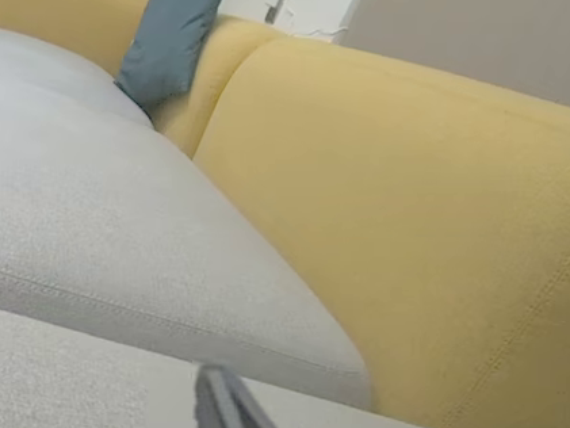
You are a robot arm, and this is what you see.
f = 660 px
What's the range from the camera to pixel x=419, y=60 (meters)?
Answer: 1.708 meters
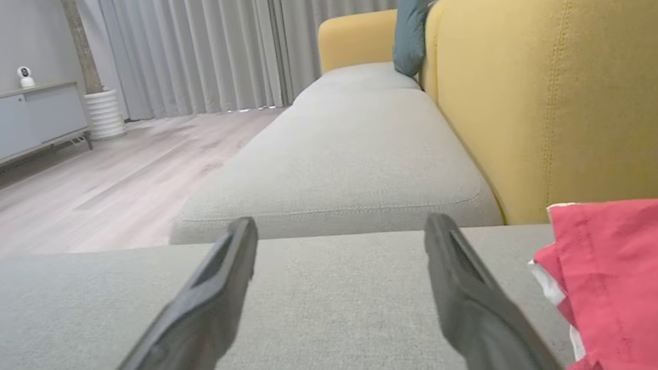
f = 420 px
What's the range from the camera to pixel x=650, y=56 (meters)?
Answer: 0.472 meters
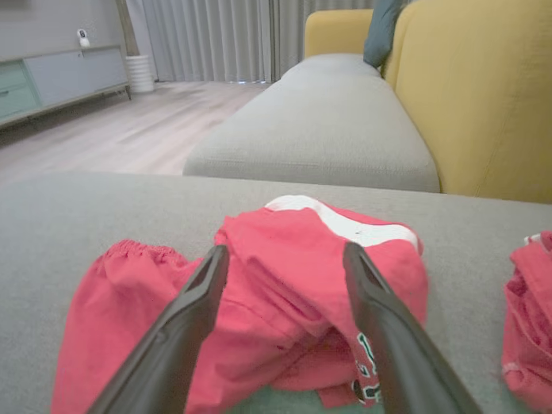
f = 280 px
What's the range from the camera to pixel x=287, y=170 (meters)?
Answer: 0.587 meters
